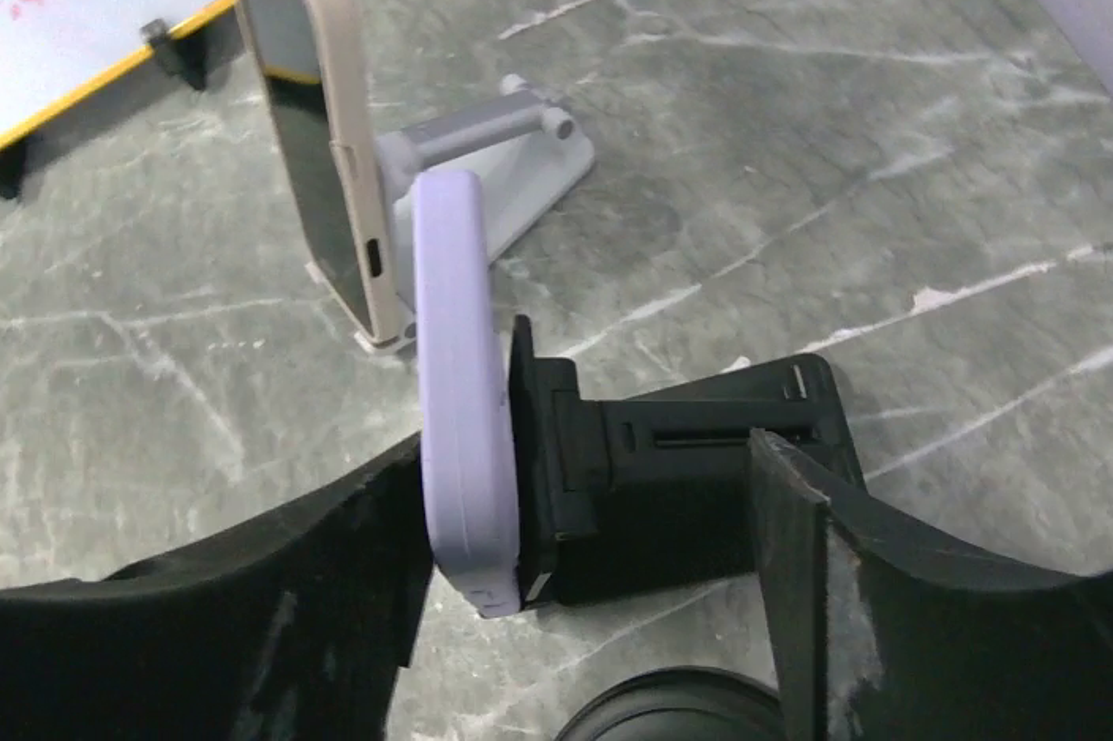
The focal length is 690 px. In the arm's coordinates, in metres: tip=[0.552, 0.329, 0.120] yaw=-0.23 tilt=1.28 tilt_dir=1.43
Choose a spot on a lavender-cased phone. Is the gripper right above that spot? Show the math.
Lavender-cased phone: pixel (465, 378)
Going straight down, the gripper lands at: (599, 444)
Gap right in the picture ≈ -0.006 m
Gap up in the picture ≈ -0.002 m
Picture right, in the arm's axes = (cos(yaw), sin(yaw)) = (cos(-0.23), sin(-0.23)) = (0.974, -0.228)
Picture up, in the arm's axes = (-sin(yaw), cos(yaw)) = (0.228, 0.974)
Move = gap right · picture right + gap up · picture up = -0.006 · (0.974, -0.228) + (-0.002) · (0.228, 0.974) = (-0.006, -0.001) m
Goal = tip + move = (0.552, 0.329) + (-0.006, -0.001) = (0.546, 0.328) m
Length of the move = √((-0.006)² + (-0.001)²) = 0.006 m
Lined up (within 0.02 m)? 0.006 < 0.02, so yes
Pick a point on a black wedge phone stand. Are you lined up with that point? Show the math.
Black wedge phone stand: pixel (686, 457)
Going straight down, the gripper lands at: (599, 444)
Gap right in the picture ≈ 0.010 m
Gap up in the picture ≈ 0.009 m
Picture right, in the arm's axes = (cos(yaw), sin(yaw)) = (cos(-0.23), sin(-0.23)) = (0.974, -0.228)
Picture up, in the arm's axes = (-sin(yaw), cos(yaw)) = (0.228, 0.974)
Move = gap right · picture right + gap up · picture up = 0.010 · (0.974, -0.228) + 0.009 · (0.228, 0.974) = (0.012, 0.006) m
Goal = tip + move = (0.552, 0.329) + (0.012, 0.006) = (0.564, 0.335) m
Length of the move = √(0.012² + 0.006²) = 0.013 m
Lined up (within 0.02 m)? 0.013 < 0.02, so yes
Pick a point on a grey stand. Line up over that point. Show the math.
Grey stand: pixel (497, 157)
Going straight down, the gripper lands at: (599, 444)
Gap right in the picture ≈ -0.080 m
Gap up in the picture ≈ 0.161 m
Picture right, in the arm's axes = (cos(yaw), sin(yaw)) = (cos(-0.23), sin(-0.23)) = (0.974, -0.228)
Picture up, in the arm's axes = (-sin(yaw), cos(yaw)) = (0.228, 0.974)
Move = gap right · picture right + gap up · picture up = -0.080 · (0.974, -0.228) + 0.161 · (0.228, 0.974) = (-0.041, 0.175) m
Goal = tip + move = (0.552, 0.329) + (-0.041, 0.175) = (0.511, 0.504) m
Length of the move = √((-0.041)² + 0.175²) = 0.180 m
Lined up already (within 0.02 m)? 0.180 ≥ 0.02, so no
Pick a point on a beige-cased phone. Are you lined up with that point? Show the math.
Beige-cased phone: pixel (323, 157)
Going straight down, the gripper lands at: (599, 444)
Gap right in the picture ≈ -0.106 m
Gap up in the picture ≈ 0.113 m
Picture right, in the arm's axes = (cos(yaw), sin(yaw)) = (cos(-0.23), sin(-0.23)) = (0.974, -0.228)
Picture up, in the arm's axes = (-sin(yaw), cos(yaw)) = (0.228, 0.974)
Move = gap right · picture right + gap up · picture up = -0.106 · (0.974, -0.228) + 0.113 · (0.228, 0.974) = (-0.077, 0.134) m
Goal = tip + move = (0.552, 0.329) + (-0.077, 0.134) = (0.475, 0.463) m
Length of the move = √((-0.077)² + 0.134²) = 0.155 m
Lined up (within 0.02 m)? 0.155 ≥ 0.02, so no
